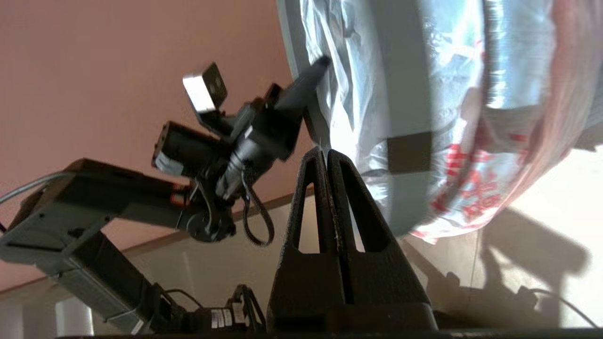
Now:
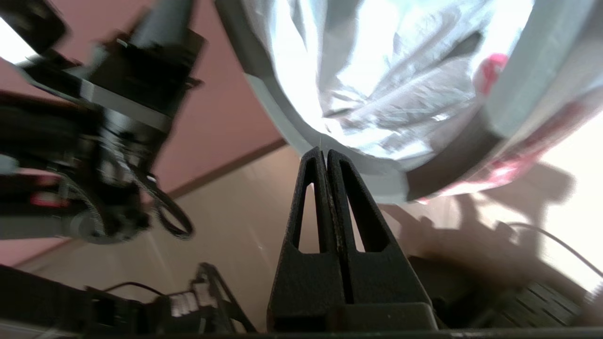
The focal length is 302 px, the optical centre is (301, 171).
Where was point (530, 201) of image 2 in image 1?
[552, 270]
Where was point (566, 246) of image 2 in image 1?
[584, 317]
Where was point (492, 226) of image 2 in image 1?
[514, 289]
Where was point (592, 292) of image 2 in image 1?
out of view
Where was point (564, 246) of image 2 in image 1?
[582, 317]
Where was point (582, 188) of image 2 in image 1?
[595, 263]
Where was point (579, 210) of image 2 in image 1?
[594, 284]
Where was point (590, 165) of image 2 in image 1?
[602, 243]
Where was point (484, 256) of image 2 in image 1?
[507, 320]
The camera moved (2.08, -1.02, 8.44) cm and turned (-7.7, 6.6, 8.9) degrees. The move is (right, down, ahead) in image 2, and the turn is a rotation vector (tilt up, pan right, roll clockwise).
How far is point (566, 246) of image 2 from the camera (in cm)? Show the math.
In image 1: (584, 317)
Lens distortion: small
With the camera's turn undone = (584, 317) rotated by (7.7, -6.6, -8.9) degrees = (528, 223)
Shift in x = 528 - 566 = -38 px
Pixels from centre = 528 - 301 = 227 px
Depth = (focal length · move right - pixels from centre · move ahead) / shift = (302 · 2.08 - 227 · 8.44) / (-38) = (628.16 - 1915.88) / (-38) = -1287.72 / (-38) = 33.9 cm
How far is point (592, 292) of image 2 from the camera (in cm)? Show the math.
In image 1: out of view, so can't triangulate
Estimated depth ≈ 33.6 cm
